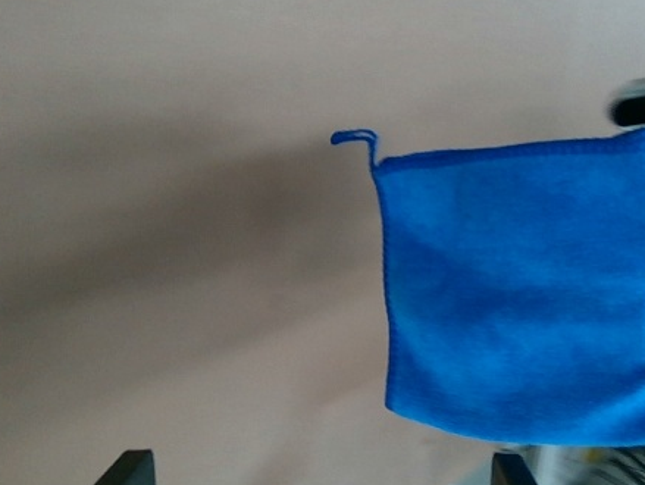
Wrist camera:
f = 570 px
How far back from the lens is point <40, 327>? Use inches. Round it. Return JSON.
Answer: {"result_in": 19}
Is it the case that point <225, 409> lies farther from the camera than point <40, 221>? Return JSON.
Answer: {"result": true}
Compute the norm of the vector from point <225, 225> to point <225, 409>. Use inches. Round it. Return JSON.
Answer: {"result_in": 8}
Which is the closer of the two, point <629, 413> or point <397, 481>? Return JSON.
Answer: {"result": "point <629, 413>"}
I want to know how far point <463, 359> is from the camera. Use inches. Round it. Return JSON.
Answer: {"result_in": 12}
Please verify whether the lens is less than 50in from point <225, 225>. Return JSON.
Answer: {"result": true}
